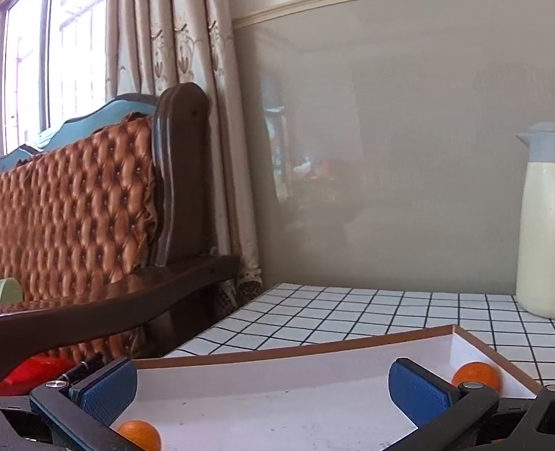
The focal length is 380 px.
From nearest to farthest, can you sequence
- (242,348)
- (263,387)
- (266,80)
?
(263,387) < (242,348) < (266,80)

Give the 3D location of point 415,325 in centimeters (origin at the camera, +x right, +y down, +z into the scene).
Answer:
(18.4, 12.9, 47.2)

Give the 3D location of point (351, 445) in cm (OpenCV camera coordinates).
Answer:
(5.7, 16.3, 25.1)

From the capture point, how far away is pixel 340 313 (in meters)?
0.55

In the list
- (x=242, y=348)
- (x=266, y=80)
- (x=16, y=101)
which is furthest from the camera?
(x=16, y=101)

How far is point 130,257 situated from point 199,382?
0.35 m

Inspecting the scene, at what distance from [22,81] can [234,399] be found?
1.87 m

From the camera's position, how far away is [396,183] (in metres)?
0.64

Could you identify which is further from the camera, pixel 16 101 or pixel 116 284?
pixel 16 101

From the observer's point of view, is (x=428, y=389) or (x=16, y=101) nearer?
(x=428, y=389)

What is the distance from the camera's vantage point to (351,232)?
690mm

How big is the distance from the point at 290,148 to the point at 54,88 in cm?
110.6

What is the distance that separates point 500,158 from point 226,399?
0.55 meters

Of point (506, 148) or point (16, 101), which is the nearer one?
point (506, 148)

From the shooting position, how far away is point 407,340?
0.35m

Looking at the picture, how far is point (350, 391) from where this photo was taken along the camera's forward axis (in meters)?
0.33

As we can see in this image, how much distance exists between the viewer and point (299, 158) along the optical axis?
0.72 meters

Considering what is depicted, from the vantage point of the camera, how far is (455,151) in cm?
58.9

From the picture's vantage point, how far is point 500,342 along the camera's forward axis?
0.39 m

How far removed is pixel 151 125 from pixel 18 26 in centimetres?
155.2

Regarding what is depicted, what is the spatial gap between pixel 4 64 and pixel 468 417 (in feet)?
7.13

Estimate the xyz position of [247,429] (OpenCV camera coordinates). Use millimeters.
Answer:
(-24, 165, 282)

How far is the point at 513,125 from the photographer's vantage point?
538 millimetres
